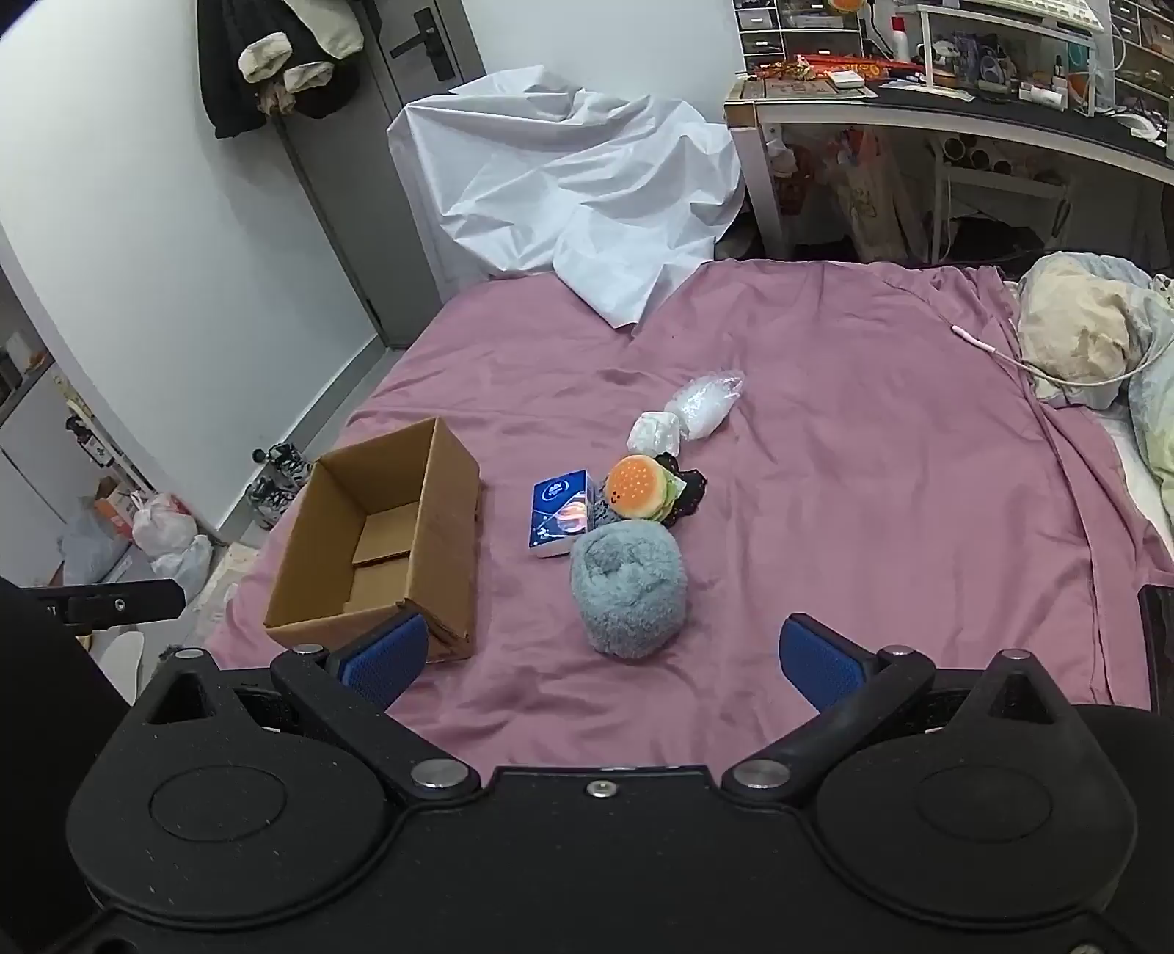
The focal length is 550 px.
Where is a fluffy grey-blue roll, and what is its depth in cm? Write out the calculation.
Location: (625, 568)
Edge pixels: (610, 524), (652, 652)
Span in pixels = √((652 − 610)² + (652 − 524)²) = 135 px
Physical span ≈ 9.5 cm
Distance from the camera = focal length × physical span / span in pixels = 550 × 9.5 / 135 = 38.7 cm
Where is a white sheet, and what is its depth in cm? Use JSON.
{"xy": [523, 170], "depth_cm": 91.1}
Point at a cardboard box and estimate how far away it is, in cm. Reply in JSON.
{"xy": [381, 548], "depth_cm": 53.9}
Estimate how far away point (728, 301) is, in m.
0.653
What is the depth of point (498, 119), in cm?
84.8
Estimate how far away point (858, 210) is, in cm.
87.7
